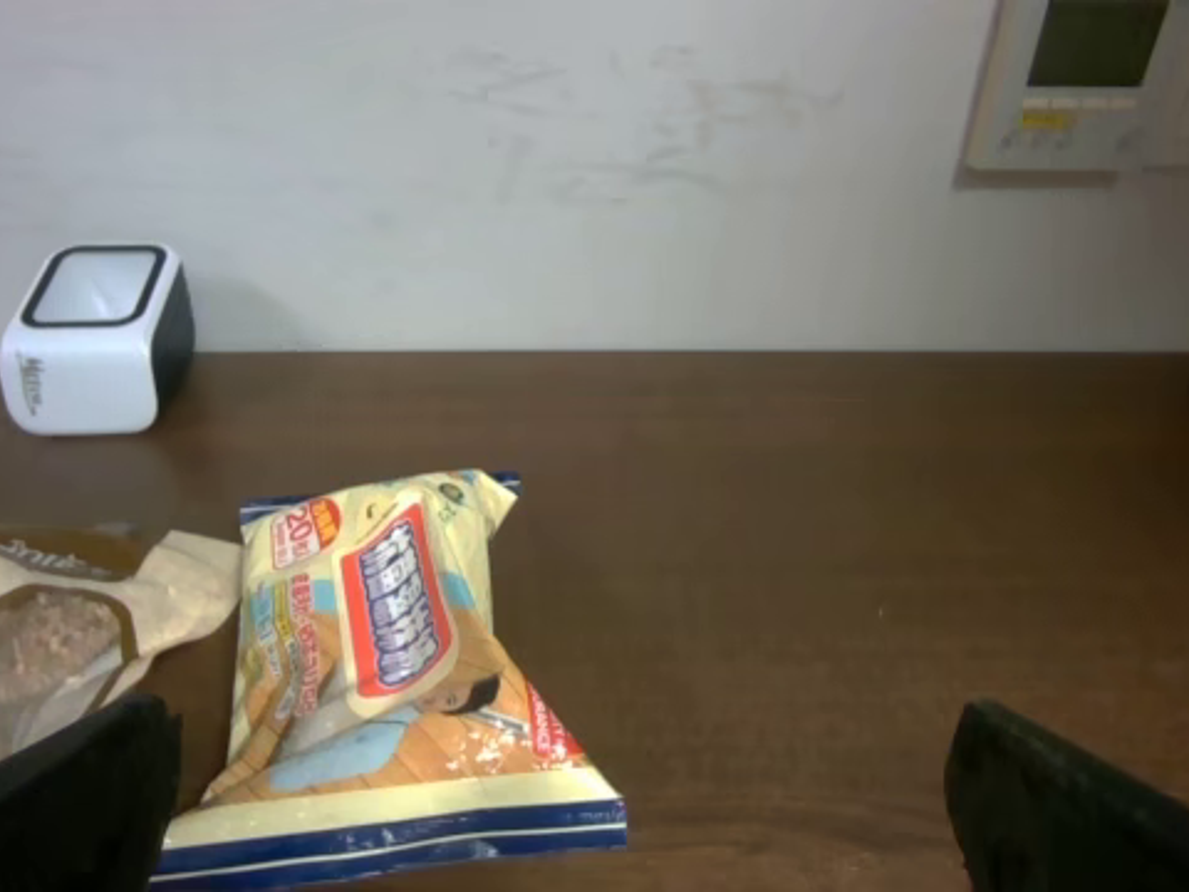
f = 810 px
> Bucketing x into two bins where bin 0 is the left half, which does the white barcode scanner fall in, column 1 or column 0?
column 0
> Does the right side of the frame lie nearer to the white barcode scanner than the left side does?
no
